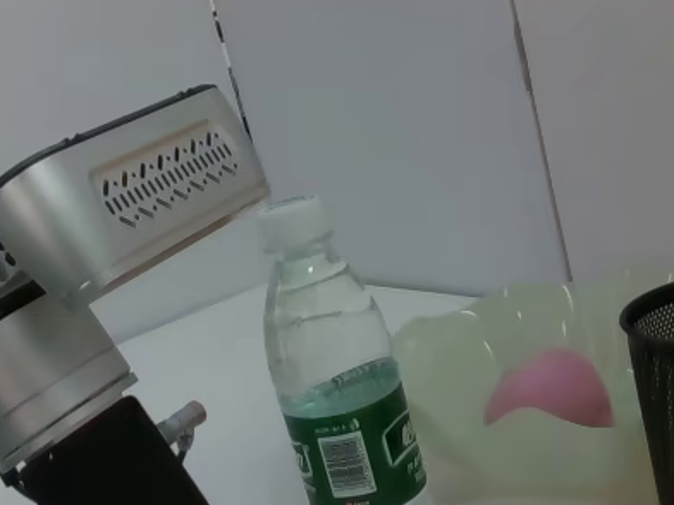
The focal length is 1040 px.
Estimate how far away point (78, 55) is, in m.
1.004
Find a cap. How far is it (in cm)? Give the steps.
Location: (294, 222)
Opposite edges: (260, 232), (326, 212)
Apparent size = sqrt((326 - 260)^2 + (232 - 212)^2) = 69 px
Physical size: about 3.2 cm
Distance from the camera = focal length * physical size / apparent size = 1040 * 3.2 / 69 = 48.2 cm
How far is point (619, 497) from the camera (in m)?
0.502
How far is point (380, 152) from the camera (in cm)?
91.7
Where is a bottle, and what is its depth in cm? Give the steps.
Location: (329, 351)
Opposite edges: (278, 396), (396, 365)
Apparent size = sqrt((396 - 278)^2 + (396 - 365)^2) = 122 px
Physical size: about 5.8 cm
Distance from the camera = focal length * physical size / apparent size = 1040 * 5.8 / 122 = 49.4 cm
